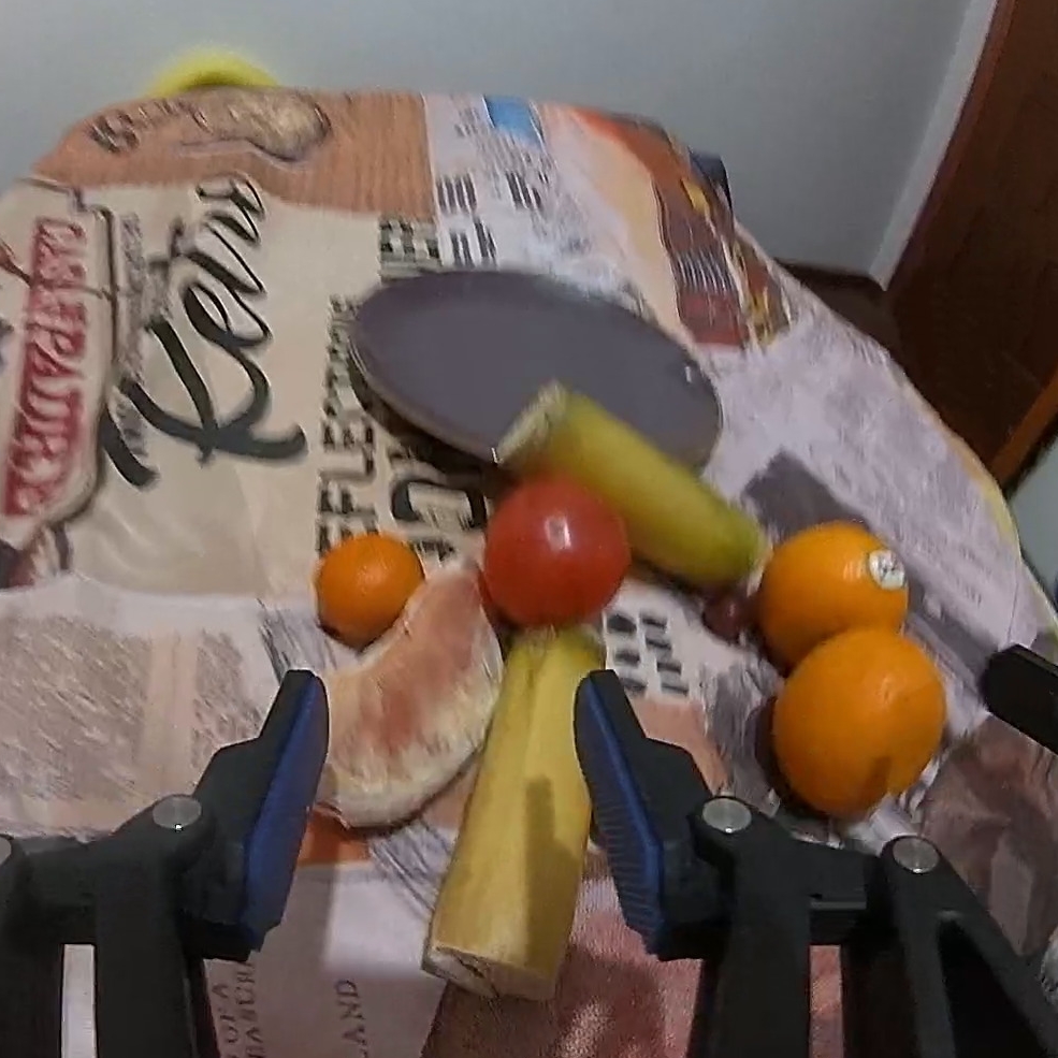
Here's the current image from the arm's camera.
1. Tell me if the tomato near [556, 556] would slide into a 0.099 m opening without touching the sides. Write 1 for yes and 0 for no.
1
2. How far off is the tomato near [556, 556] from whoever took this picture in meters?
0.194
